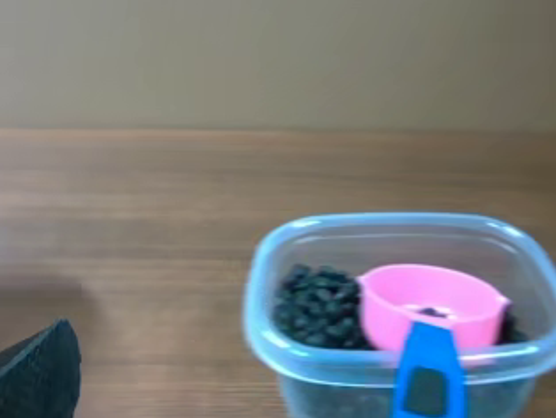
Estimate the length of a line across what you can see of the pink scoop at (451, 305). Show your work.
Actual size ≈ 7.6 cm
Edge pixels: (362, 308), (509, 304)
Size in the image = √((509 − 362)² + (308 − 304)²) = 147 px
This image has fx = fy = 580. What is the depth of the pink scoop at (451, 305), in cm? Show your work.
Depth = focal length × actual size ÷ size in the image = 580 × 7.6 ÷ 147 = 30.0 cm
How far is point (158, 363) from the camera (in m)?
0.33
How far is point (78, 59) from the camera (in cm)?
58.5
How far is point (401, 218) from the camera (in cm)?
34.4
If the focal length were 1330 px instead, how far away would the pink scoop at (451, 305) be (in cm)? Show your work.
Depth = focal length × actual size ÷ size in the image = 1330 × 7.6 ÷ 147 = 68.8 cm
